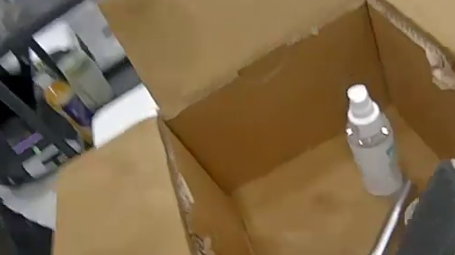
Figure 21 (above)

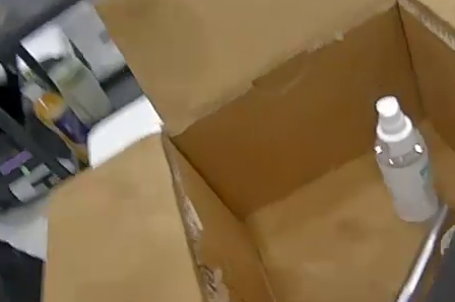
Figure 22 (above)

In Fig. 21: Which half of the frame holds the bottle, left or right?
right
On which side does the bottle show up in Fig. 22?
right
